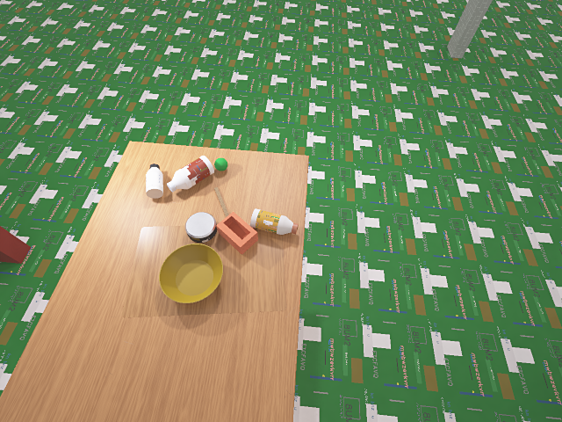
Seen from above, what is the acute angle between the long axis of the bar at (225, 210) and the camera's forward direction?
Approximately 25°
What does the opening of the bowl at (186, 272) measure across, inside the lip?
Approximately 15 cm
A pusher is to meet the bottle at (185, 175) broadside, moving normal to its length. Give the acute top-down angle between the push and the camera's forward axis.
Approximately 43°
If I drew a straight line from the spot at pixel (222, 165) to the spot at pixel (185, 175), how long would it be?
Approximately 12 cm
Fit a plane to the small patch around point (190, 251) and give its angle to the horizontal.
Approximately 53°
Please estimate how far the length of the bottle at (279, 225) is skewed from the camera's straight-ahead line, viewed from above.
Approximately 75°
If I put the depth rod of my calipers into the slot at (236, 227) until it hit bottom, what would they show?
Approximately 3 cm
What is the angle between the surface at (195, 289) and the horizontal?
Approximately 1°
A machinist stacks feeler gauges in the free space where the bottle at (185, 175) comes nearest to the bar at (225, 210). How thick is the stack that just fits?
Approximately 4 cm
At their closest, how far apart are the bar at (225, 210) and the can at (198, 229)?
Approximately 3 cm
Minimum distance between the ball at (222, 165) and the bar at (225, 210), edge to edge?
Approximately 6 cm
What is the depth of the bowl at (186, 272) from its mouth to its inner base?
Approximately 4 cm
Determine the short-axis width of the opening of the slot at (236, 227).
Approximately 3 cm
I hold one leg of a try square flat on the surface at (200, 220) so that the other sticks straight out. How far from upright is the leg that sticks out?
Approximately 0°
